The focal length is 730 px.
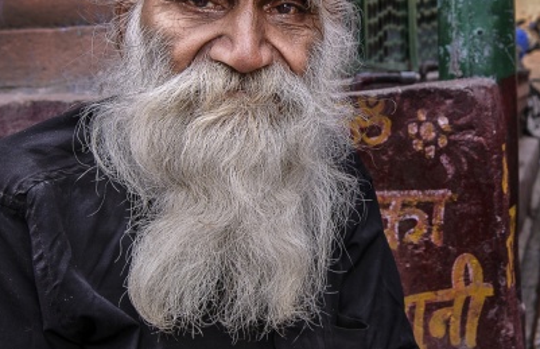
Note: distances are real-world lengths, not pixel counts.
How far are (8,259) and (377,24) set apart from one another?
4575 millimetres

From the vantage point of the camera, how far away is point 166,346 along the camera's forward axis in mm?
1264

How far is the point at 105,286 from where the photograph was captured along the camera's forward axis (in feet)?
4.21

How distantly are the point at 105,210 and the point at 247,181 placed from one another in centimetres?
24

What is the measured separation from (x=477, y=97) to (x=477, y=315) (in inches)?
25.2

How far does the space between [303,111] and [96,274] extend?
0.45 meters

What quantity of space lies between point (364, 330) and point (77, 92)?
153 centimetres

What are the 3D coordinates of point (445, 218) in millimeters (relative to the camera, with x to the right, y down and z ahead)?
(503, 130, 2067)

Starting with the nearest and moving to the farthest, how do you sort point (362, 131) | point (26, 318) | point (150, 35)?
point (26, 318), point (150, 35), point (362, 131)

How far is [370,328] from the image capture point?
1409 mm

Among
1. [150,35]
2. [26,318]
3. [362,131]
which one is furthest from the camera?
[362,131]

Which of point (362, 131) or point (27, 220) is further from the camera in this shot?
point (362, 131)

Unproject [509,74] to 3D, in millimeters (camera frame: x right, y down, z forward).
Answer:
(807, -336, 2363)

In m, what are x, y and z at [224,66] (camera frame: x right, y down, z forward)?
(-0.08, -0.20, 1.36)

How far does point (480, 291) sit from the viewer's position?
2.06 m

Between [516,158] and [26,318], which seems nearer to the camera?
[26,318]

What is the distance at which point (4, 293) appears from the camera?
1.19 m

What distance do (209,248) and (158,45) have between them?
385 mm

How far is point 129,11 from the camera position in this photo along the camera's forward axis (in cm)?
154

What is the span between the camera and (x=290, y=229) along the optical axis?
4.50 feet

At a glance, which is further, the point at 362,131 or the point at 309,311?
the point at 362,131

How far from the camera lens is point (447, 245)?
2076 millimetres

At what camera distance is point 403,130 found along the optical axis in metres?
2.06
